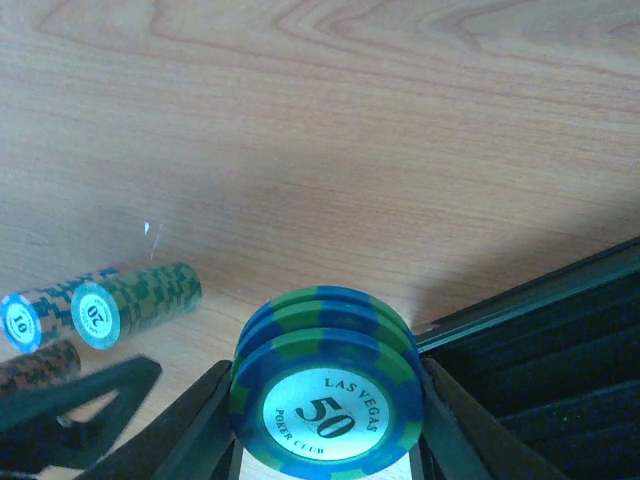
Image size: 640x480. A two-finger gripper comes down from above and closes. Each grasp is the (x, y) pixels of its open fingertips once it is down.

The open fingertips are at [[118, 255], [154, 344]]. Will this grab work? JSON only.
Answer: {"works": true}

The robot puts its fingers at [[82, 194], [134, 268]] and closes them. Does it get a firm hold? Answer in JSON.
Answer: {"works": false, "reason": "finger_hits_object"}

